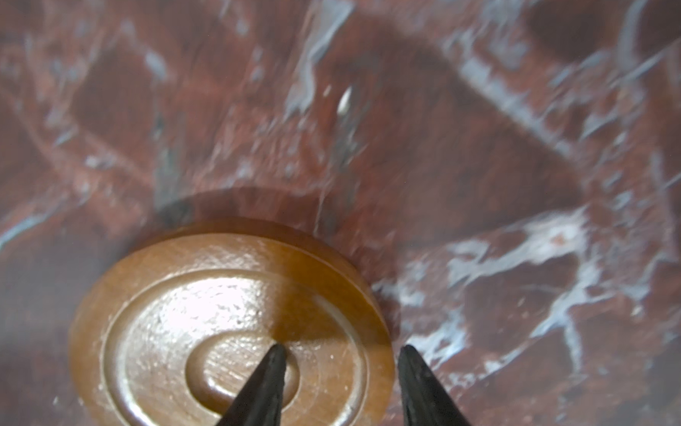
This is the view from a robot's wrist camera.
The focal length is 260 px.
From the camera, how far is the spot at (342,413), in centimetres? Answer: 9.8 centimetres
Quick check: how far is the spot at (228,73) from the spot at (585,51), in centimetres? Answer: 10.1 centimetres
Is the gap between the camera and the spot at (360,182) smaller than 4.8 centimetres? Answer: no
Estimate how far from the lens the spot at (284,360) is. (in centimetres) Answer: 9.1 centimetres
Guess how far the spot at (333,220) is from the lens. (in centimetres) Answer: 8.6 centimetres
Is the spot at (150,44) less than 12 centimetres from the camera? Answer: yes
